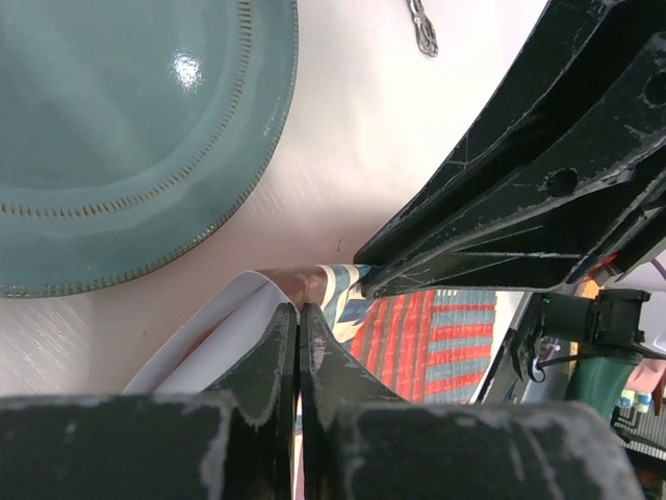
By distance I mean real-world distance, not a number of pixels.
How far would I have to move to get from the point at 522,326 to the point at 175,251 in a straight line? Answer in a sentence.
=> The point at 175,251 lies at a distance from the point at 522,326 of about 53.4 centimetres.
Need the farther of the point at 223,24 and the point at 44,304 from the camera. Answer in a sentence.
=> Of the point at 223,24 and the point at 44,304, the one with the larger depth is the point at 223,24.
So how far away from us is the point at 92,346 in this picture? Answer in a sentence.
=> Along the camera's viewing axis, the point at 92,346 is 17.7 centimetres out.
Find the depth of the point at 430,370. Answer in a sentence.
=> In camera coordinates, the point at 430,370 has a depth of 39.2 centimetres.
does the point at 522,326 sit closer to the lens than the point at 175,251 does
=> No
